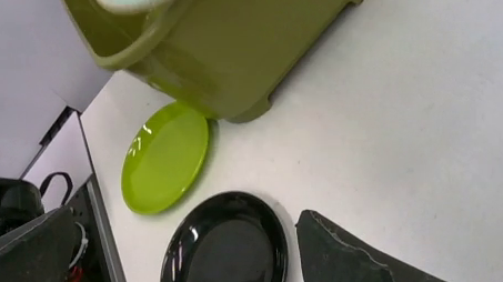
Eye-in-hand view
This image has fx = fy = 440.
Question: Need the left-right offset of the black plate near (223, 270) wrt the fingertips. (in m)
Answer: 0.025 metres to the right or so.

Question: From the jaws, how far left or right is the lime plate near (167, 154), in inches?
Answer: Close to 1.6 inches to the left.

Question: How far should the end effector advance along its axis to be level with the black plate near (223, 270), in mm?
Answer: That'd be 106 millimetres.

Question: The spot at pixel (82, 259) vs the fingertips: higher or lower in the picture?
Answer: The spot at pixel (82, 259) is lower in the picture.

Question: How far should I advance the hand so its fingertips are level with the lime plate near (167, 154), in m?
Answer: Approximately 0.280 metres.

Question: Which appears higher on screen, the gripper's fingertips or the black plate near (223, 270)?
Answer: The gripper's fingertips are higher in the camera image.

